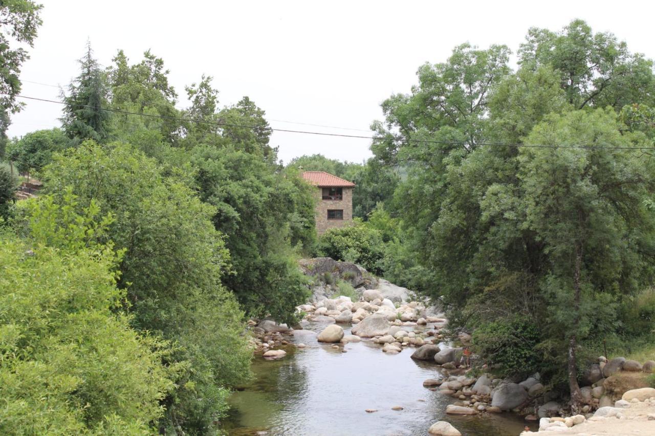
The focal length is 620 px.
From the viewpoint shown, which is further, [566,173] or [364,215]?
[364,215]

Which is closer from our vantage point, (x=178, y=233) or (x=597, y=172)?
(x=178, y=233)

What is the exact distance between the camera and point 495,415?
18.5 metres

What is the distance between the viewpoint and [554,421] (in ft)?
49.8

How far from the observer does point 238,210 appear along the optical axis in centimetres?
2498

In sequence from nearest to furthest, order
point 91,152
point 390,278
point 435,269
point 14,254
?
point 14,254, point 91,152, point 435,269, point 390,278

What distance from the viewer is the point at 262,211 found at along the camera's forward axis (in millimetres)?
25859

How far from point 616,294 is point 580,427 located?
5.99 metres

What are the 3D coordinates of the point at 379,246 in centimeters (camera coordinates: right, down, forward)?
(439, 240, 5162)

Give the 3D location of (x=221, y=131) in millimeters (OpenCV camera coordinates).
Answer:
(-6599, -5407, 38344)

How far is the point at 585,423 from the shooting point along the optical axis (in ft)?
45.6

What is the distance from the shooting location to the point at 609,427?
13070mm

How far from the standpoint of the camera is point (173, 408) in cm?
1188

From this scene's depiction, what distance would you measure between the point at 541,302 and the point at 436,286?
5.85 meters

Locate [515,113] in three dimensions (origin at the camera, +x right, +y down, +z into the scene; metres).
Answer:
(6.04, -3.38, 19.88)

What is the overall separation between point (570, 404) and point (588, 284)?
3.28m

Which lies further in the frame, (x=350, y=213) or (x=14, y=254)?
(x=350, y=213)

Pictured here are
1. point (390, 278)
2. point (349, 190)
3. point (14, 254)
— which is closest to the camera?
point (14, 254)

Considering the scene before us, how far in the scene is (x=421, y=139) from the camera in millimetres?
24516

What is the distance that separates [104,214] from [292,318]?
51.2ft

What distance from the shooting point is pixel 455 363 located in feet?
82.6

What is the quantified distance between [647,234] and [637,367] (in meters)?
3.86

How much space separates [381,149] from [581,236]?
1274cm
